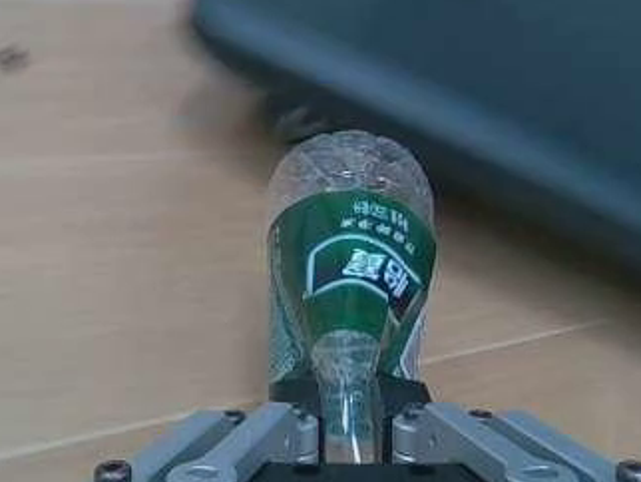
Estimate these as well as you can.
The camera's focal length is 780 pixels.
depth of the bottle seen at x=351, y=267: 221 millimetres
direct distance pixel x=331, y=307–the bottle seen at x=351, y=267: 13 millimetres
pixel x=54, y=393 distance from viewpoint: 275 millimetres
